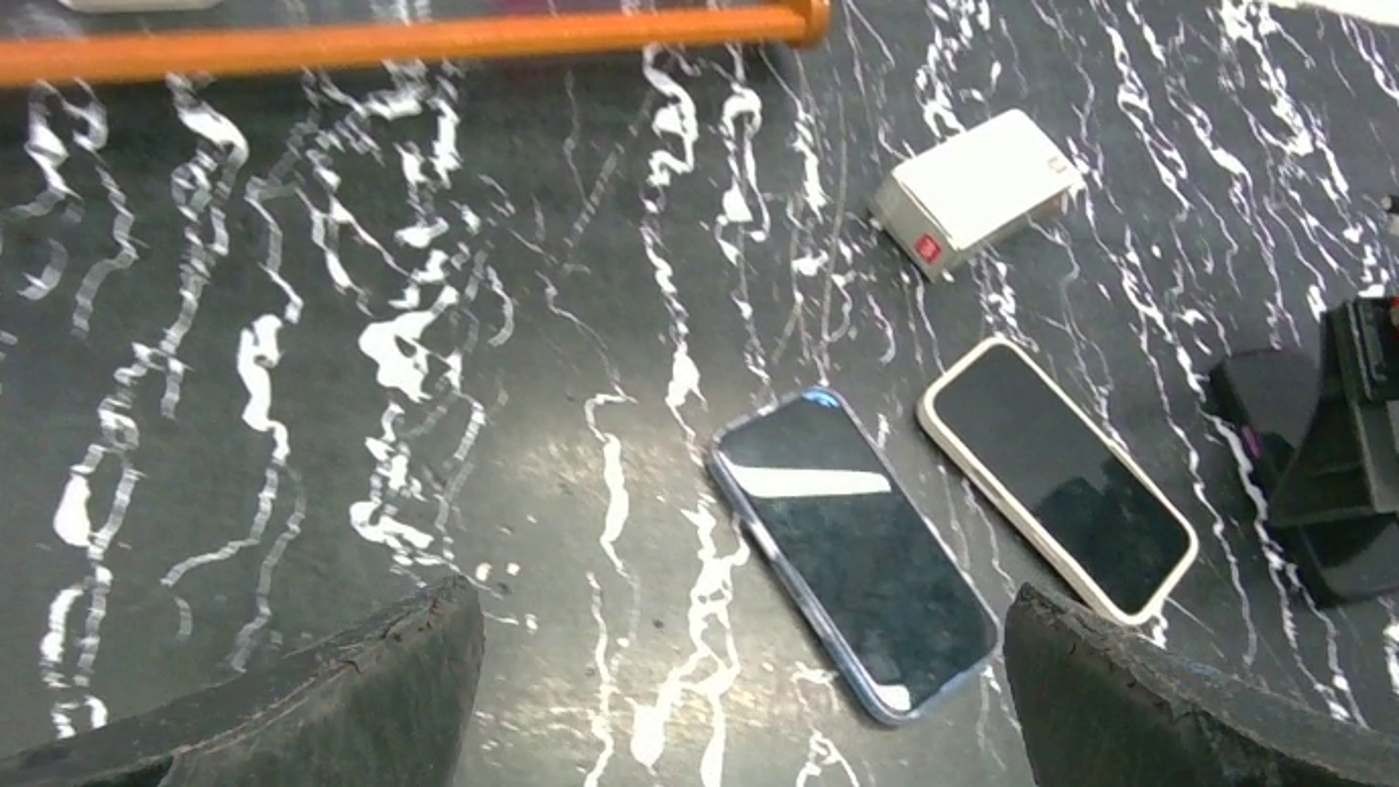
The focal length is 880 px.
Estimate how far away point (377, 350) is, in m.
0.372
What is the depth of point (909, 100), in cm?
52.5
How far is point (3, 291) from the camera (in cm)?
33.8
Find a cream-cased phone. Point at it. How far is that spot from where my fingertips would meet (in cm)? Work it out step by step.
Where the fingertips would meet: pixel (740, 601), depth ≈ 14.9 cm
Cream-cased phone: pixel (1058, 480), depth ≈ 43.1 cm
Ahead = object depth − fingertip depth = 43.1 − 14.9 = 28.2 cm
Right of the fingertips ≈ 15.1 cm
Down from the fingertips ≈ -2.5 cm
Total distance = √(ahead² + right² + down²) = √(28.2² + 15.1² + (-2.5)²) = 32.1 cm
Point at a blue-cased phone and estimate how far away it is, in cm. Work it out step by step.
Position in the image: (848, 554)
Edge pixels: (761, 414), (948, 692)
Apparent size = √((948 − 761)² + (692 − 414)²) = 335 px
Real size ≈ 14.7 cm
Depth = focal length × real size / apparent size = 880 × 14.7 / 335 = 38.6 cm
